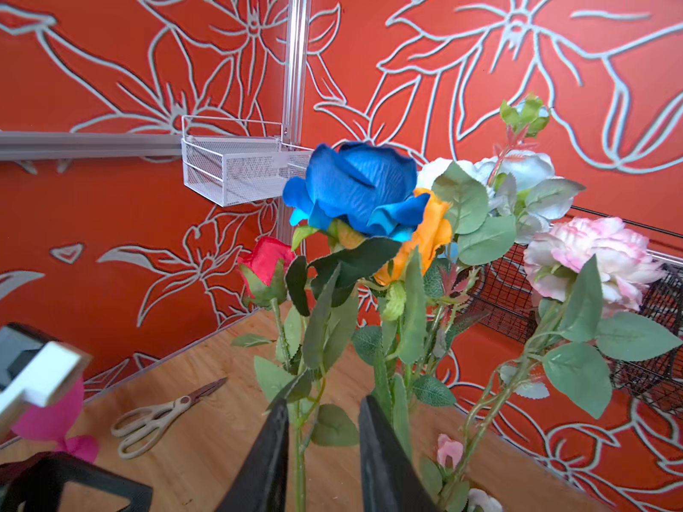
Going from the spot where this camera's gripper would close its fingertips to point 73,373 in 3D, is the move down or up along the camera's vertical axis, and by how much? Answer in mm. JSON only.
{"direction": "down", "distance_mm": 25}

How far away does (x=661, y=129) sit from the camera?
383mm

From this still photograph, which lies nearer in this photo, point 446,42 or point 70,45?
point 70,45

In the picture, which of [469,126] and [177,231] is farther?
[177,231]

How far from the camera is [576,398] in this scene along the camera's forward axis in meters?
0.224

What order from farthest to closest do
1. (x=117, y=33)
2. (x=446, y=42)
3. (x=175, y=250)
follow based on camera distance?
(x=175, y=250)
(x=446, y=42)
(x=117, y=33)

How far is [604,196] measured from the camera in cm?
43.1

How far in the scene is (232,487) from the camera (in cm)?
6.1

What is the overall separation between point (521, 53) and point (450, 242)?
1.359 feet

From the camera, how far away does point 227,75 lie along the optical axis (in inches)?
22.27

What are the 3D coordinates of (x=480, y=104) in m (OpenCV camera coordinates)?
(0.231, -0.239, 0.487)

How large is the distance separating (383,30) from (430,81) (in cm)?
14.0

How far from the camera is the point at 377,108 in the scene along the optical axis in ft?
1.947

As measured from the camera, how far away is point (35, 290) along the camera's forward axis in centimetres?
43.7

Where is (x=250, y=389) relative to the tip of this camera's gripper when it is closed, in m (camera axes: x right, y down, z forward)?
(-0.182, 0.210, 0.493)

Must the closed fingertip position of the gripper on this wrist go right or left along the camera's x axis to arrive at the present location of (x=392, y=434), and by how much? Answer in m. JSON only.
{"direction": "right", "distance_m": 0.020}

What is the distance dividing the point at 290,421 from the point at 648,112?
0.544 metres

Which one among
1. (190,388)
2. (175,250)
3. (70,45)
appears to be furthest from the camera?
(175,250)

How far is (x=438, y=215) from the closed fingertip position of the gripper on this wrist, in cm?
12.8

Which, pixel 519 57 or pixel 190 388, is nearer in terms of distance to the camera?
pixel 519 57

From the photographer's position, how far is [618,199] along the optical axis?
42.3 cm

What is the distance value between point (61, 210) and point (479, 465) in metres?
0.817

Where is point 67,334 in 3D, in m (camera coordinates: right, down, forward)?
(-0.497, 0.133, 0.494)

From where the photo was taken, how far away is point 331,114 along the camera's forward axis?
666 mm

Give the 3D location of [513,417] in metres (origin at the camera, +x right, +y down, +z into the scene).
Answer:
(0.337, 0.298, 0.596)

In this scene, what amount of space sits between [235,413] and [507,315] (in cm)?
53.9

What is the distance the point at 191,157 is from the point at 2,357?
0.429 meters
